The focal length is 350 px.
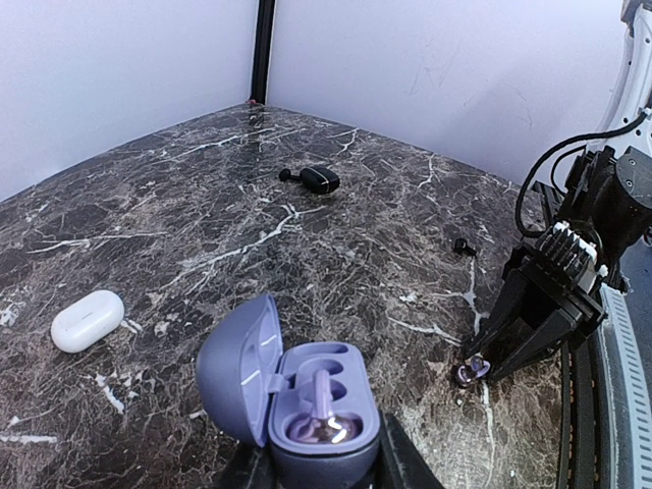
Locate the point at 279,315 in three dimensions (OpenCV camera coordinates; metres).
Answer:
(-0.032, 0.057, 0.286)

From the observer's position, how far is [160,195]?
0.415 meters

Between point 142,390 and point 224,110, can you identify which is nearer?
point 142,390

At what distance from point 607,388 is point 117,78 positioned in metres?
0.815

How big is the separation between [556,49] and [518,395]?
656 mm

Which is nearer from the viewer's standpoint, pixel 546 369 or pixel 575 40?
pixel 546 369

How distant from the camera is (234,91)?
0.805 metres

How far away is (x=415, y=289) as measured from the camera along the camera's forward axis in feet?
1.091

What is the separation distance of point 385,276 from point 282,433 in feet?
0.933

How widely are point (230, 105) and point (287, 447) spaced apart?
87.9 centimetres

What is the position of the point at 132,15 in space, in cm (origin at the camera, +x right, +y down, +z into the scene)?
(-32.4, -40.4, 46.2)

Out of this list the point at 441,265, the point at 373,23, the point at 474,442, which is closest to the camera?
the point at 474,442

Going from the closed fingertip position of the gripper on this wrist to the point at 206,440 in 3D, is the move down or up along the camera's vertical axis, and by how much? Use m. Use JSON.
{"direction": "down", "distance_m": 0.069}

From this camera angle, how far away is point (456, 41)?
603 mm

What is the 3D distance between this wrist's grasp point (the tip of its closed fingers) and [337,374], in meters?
0.018

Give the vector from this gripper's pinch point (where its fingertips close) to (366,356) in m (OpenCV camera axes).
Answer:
(0.036, 0.032, 0.171)

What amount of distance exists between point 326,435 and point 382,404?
0.181 meters

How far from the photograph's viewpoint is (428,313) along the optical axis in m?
0.308

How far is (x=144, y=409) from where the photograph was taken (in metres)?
0.199

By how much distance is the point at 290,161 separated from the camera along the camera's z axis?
538 millimetres

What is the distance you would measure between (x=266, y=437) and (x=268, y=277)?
0.252 metres

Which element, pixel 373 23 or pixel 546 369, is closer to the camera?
pixel 546 369

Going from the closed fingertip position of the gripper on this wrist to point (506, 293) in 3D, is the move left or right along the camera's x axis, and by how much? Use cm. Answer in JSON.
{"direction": "right", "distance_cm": 15.2}

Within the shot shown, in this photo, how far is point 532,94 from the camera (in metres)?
0.577

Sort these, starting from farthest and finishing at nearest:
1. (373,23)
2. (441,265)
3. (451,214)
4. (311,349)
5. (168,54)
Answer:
(373,23)
(168,54)
(451,214)
(441,265)
(311,349)

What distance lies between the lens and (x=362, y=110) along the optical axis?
784 mm

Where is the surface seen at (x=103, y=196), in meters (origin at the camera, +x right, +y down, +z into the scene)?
(-0.282, -0.066, 0.398)
